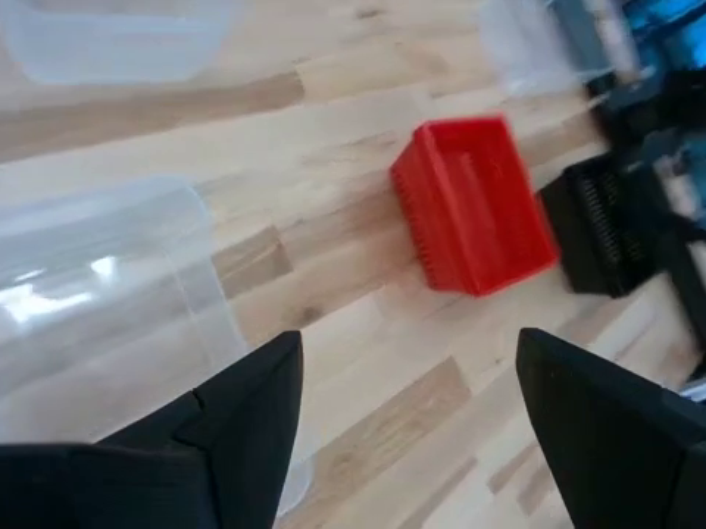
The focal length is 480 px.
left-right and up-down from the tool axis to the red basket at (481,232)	right: 11 centimetres, then down: 8 centimetres
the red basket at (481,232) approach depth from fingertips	38 centimetres
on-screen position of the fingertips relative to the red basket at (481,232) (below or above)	below
